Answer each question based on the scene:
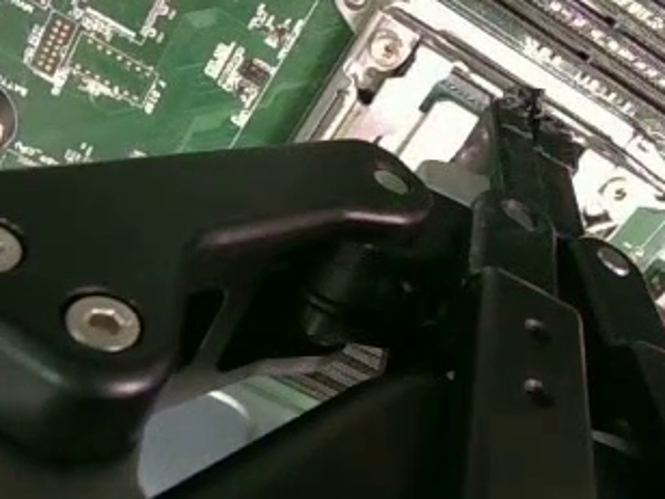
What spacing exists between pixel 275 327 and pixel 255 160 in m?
0.021

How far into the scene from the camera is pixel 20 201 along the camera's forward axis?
0.274 feet

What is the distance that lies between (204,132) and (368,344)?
12.3 centimetres

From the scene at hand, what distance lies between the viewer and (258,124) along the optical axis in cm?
21.9

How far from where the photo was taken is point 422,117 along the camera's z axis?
20.5 centimetres

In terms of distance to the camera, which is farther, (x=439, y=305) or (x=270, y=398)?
(x=270, y=398)

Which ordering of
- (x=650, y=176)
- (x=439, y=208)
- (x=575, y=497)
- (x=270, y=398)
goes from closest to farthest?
1. (x=575, y=497)
2. (x=439, y=208)
3. (x=650, y=176)
4. (x=270, y=398)

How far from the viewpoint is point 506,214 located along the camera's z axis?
0.391 ft

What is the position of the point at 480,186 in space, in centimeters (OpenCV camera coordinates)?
(2.4, -1.0, 13.6)

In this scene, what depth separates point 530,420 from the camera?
0.078m

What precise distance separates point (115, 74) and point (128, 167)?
5.18 inches

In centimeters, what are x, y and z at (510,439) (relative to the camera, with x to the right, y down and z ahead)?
(1.6, 1.7, 7.5)

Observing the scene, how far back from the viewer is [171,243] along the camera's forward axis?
0.086m

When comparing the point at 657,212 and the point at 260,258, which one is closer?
the point at 260,258

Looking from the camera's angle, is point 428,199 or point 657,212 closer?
point 428,199

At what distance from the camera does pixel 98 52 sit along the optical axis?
21.4 cm

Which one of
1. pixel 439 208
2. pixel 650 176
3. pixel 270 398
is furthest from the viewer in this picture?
pixel 270 398

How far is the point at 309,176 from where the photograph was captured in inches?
4.16

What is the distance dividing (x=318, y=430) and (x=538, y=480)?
20 millimetres

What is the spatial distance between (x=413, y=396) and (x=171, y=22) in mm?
146

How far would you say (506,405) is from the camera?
0.259 ft

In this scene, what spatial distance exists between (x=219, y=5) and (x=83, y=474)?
15.0 centimetres

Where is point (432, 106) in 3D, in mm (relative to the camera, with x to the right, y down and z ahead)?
(24, -34, 203)
